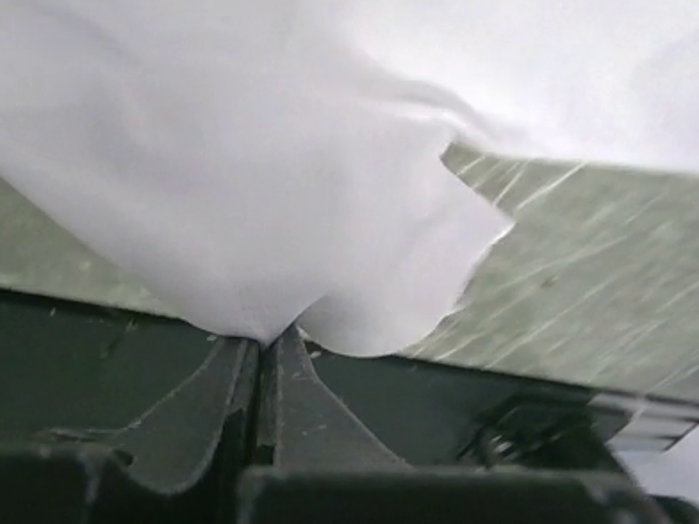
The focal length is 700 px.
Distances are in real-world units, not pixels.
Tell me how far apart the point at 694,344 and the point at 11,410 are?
1.752 ft

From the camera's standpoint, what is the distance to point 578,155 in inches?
13.16

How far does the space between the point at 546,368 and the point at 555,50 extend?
0.894ft

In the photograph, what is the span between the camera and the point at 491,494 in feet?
0.110

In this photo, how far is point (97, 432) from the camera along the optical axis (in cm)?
30.8

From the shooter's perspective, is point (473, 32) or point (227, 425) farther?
point (473, 32)

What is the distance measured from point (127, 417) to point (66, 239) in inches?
4.38

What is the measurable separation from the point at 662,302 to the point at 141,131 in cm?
41.3

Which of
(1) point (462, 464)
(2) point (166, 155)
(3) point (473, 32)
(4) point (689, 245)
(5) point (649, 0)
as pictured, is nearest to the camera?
(2) point (166, 155)

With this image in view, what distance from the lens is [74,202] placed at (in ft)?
0.718

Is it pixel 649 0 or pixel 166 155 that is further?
pixel 649 0

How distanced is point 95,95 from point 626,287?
37.4 centimetres

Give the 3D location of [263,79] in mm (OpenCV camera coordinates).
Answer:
(-28, -60, 225)

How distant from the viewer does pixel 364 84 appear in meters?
0.245

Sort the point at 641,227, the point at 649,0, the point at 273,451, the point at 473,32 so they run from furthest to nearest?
the point at 641,227 → the point at 649,0 → the point at 473,32 → the point at 273,451

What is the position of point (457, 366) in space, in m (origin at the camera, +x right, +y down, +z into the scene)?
(0.066, 0.064, 0.437)

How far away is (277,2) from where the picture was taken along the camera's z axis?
21.0 cm

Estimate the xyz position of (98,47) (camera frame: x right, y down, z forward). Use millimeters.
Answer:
(-71, -61, 192)

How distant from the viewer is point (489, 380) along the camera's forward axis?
0.464 m

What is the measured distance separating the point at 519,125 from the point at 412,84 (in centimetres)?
6.5

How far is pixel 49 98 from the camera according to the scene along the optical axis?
194mm

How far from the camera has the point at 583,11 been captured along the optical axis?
271mm

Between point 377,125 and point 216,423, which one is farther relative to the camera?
point 377,125
